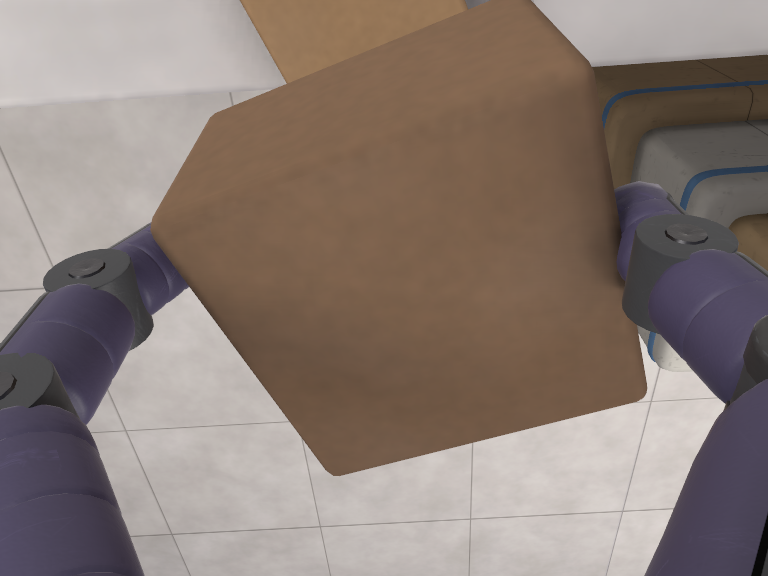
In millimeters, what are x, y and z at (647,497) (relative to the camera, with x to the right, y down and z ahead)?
(849, 675, 1913)

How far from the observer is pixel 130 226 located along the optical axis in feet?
4.40

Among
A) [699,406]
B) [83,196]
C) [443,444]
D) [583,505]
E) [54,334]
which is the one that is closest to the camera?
[54,334]

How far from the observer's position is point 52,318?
0.10 meters

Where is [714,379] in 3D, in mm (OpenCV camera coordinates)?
(51, 14, 92)

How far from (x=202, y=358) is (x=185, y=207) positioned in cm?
152.5

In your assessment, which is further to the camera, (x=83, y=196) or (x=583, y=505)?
(x=583, y=505)

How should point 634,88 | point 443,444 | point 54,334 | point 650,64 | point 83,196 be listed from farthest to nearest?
point 83,196
point 650,64
point 634,88
point 443,444
point 54,334

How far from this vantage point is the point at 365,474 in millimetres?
1831

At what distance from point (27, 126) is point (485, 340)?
4.446ft

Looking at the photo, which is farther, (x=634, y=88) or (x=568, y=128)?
(x=634, y=88)

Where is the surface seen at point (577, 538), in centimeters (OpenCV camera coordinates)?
(66.2, 85.7, 203.3)

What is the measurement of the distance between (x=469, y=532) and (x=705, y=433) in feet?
2.66

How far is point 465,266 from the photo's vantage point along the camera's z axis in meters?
0.12

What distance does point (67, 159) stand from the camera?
1.25 m

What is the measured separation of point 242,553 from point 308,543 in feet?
0.78

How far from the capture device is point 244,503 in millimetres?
1903

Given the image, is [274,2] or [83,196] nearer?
[274,2]

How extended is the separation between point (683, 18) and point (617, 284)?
0.27m

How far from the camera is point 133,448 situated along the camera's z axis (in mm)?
1752

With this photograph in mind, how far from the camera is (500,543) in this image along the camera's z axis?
2.04 meters

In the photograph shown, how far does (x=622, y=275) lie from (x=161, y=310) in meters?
1.48

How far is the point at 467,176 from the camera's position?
0.357 ft
